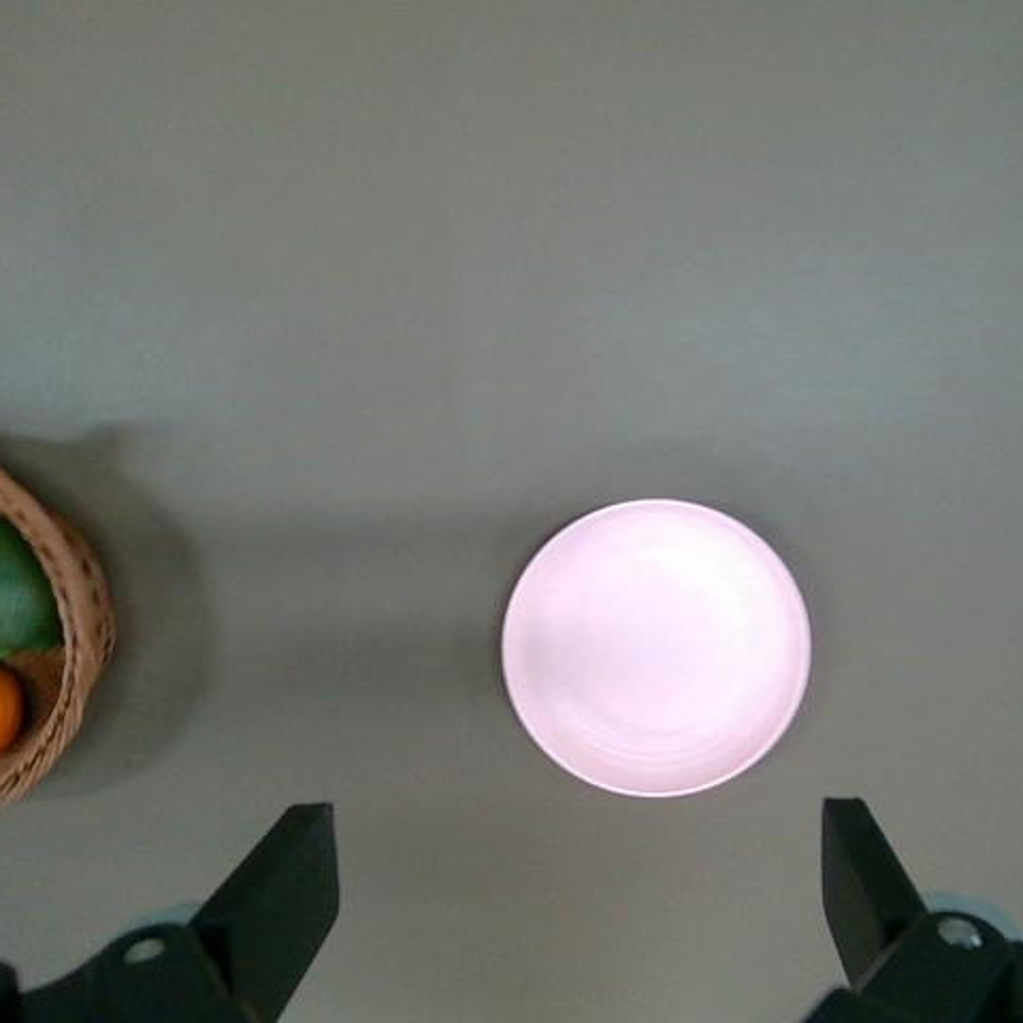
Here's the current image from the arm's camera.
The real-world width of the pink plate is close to 7.7 inches.
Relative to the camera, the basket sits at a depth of 21.6 inches.
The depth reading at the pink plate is 21.7 inches.
